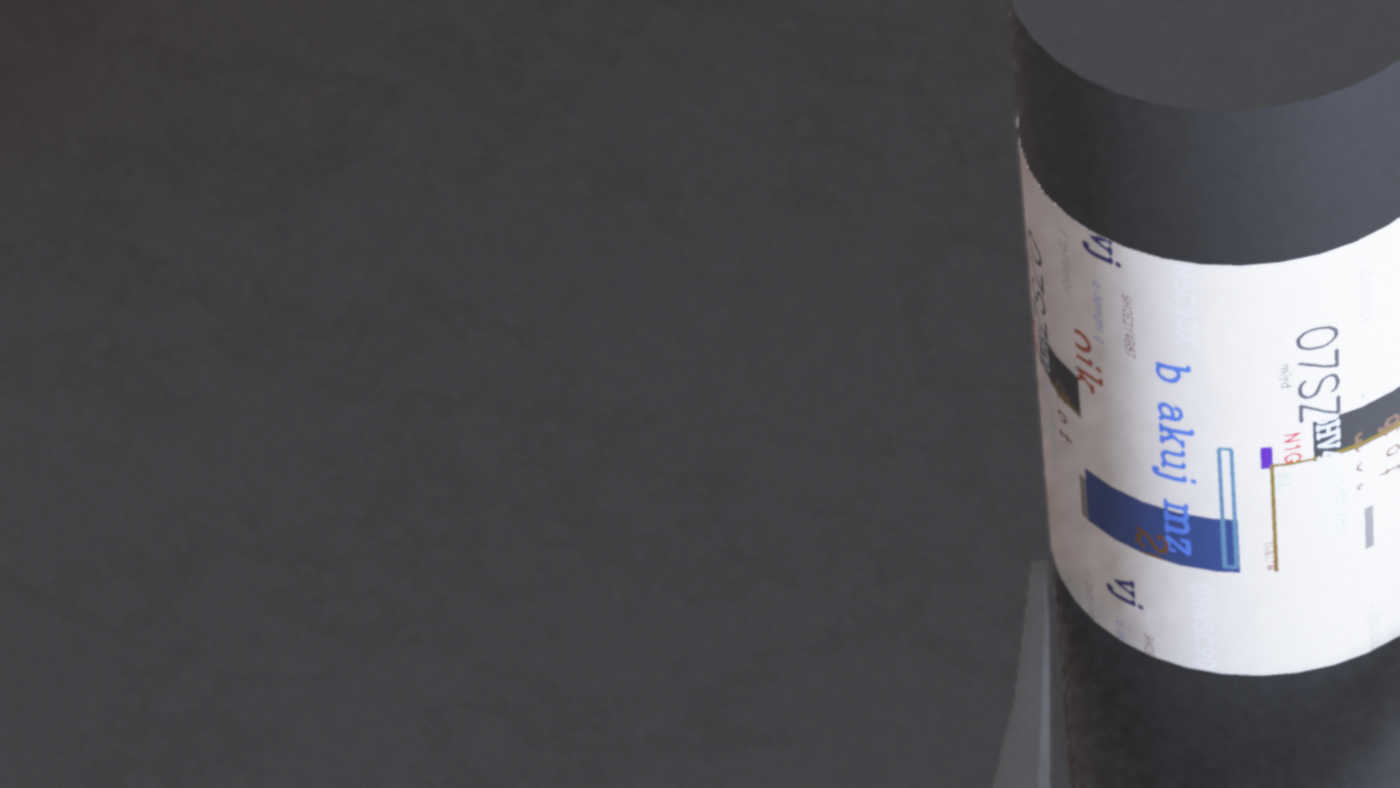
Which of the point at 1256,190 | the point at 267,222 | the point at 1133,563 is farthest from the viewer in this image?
the point at 267,222

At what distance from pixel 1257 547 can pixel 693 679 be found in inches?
55.07

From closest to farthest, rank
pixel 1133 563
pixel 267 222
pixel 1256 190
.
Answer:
pixel 1256 190 → pixel 1133 563 → pixel 267 222

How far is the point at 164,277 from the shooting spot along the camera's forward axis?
278.4cm

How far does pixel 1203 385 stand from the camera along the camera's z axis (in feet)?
3.91

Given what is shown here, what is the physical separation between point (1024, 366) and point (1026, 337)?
23mm

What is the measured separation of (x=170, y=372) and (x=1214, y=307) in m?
1.59

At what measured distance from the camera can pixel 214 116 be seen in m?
2.89

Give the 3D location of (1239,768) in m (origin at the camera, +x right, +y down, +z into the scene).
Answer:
(0.112, 0.078, 1.269)

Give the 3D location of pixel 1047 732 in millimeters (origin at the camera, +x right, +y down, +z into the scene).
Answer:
(71, 69, 1247)

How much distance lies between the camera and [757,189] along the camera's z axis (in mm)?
2904

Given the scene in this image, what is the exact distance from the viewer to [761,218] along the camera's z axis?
2.89 m

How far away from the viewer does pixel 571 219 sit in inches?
112.74

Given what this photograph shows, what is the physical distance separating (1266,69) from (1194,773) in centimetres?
18.9

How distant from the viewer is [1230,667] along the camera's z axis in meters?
1.25

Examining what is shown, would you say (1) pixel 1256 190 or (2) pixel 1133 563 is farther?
(2) pixel 1133 563

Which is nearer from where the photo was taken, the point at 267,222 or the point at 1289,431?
the point at 1289,431

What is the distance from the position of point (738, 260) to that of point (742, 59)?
166mm

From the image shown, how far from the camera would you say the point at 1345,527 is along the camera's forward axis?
122.2 centimetres

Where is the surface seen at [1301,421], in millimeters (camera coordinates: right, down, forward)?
(118, 5, 1198)

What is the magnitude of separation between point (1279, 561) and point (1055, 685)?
142.3cm

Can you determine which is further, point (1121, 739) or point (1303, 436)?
point (1121, 739)

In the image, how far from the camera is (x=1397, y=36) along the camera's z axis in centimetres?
115.1
